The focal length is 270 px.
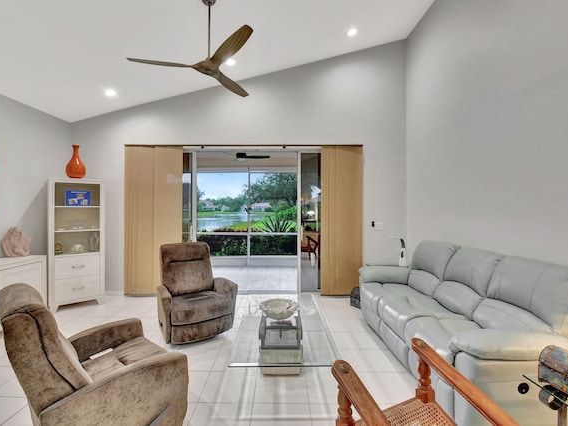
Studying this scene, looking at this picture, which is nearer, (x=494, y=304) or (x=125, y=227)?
(x=494, y=304)

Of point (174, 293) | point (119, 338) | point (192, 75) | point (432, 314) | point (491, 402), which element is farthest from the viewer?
point (192, 75)

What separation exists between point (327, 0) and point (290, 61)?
1186 millimetres

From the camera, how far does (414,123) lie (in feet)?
13.1

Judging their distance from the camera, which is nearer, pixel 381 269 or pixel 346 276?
pixel 381 269

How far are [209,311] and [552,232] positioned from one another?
9.78 feet

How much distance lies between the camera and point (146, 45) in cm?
297

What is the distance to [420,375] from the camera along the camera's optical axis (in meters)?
1.42

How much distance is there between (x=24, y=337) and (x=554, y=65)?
11.7ft

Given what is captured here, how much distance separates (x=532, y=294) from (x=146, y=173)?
187 inches

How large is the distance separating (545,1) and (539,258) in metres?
1.96

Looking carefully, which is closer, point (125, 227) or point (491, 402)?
point (491, 402)

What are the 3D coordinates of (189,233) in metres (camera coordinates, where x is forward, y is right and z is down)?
(4.49, -1.60, 0.35)

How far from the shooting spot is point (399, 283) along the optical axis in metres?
3.36

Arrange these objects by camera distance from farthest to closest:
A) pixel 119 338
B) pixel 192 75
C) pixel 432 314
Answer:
pixel 192 75, pixel 432 314, pixel 119 338

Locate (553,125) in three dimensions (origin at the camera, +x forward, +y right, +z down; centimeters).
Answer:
(202, 199, -65)

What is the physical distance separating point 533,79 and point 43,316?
11.6 feet

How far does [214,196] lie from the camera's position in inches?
248

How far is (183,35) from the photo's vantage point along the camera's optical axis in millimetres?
2916

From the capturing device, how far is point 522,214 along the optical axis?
7.47 ft

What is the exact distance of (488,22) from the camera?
263cm

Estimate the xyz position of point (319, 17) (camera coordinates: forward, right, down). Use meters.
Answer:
(3.18, 0.42, -2.31)

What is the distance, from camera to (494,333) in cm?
163
